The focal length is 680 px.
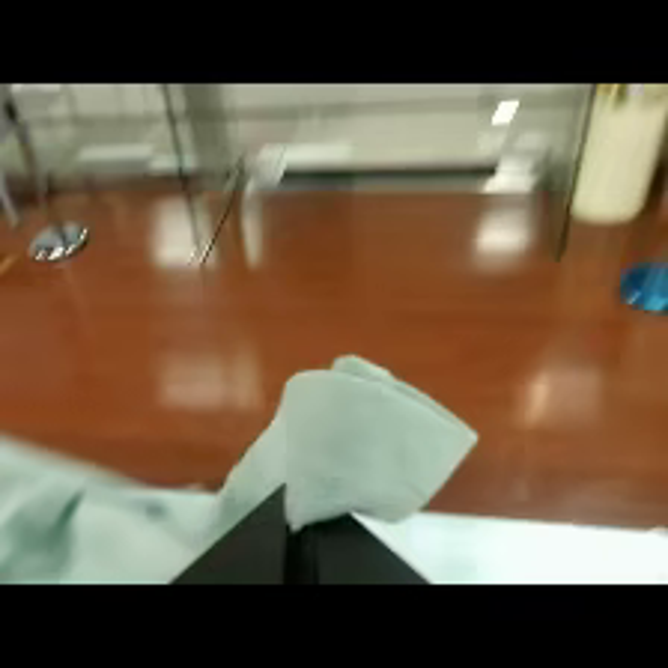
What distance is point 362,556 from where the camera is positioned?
0.143 meters

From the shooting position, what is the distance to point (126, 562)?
824 millimetres

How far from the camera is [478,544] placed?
2.705 feet

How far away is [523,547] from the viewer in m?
0.819

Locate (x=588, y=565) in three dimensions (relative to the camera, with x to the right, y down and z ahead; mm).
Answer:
(347, 225, 795)

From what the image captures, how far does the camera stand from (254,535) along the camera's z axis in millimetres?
154

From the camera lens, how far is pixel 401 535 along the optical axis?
83.7 cm

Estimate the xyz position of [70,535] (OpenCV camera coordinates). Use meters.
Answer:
(-0.276, 0.206, 0.860)

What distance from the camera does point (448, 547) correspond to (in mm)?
822

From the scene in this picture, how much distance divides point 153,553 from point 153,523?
0.044 meters

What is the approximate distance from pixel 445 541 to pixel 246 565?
0.737m

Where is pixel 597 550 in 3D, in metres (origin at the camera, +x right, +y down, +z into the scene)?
(0.364, 0.211, 0.809)

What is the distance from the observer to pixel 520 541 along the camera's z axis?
82.7 centimetres

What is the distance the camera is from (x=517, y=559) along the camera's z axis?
2.648ft
